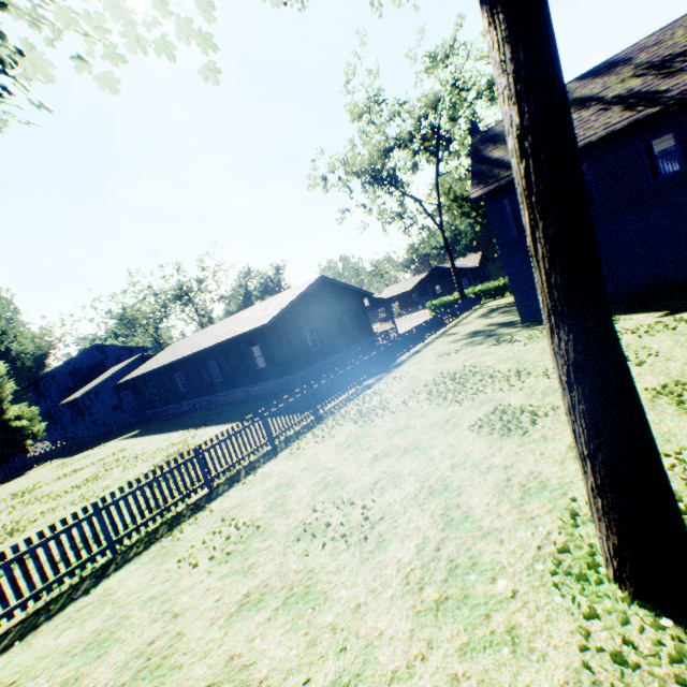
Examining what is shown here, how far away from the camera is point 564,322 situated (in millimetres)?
2994

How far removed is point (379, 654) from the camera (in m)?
3.47

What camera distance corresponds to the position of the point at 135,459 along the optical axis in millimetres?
17391

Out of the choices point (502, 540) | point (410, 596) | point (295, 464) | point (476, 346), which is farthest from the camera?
point (476, 346)

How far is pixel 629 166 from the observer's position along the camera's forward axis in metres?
14.3

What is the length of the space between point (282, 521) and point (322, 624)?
2773 millimetres

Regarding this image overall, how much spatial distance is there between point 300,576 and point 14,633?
548cm

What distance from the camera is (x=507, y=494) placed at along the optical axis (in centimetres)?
521

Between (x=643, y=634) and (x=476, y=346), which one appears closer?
(x=643, y=634)

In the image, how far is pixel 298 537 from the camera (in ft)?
19.2

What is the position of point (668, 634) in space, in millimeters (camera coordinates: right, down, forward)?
(2668, 2395, 2822)

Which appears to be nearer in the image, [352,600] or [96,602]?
[352,600]

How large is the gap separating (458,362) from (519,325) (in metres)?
5.72

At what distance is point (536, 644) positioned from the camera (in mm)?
3080

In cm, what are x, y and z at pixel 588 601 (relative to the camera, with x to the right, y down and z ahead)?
(235, 247, 329)

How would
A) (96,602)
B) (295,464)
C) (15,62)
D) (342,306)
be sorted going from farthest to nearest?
1. (342,306)
2. (15,62)
3. (295,464)
4. (96,602)

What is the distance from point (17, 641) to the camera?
5.75m

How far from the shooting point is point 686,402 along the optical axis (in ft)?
19.5

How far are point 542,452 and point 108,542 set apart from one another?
9187mm

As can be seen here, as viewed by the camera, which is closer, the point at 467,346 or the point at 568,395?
the point at 568,395

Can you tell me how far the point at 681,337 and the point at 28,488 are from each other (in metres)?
29.8

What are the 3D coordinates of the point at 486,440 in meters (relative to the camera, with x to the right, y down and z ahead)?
(2.94, 2.00, 7.05)

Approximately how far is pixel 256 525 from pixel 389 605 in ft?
11.7
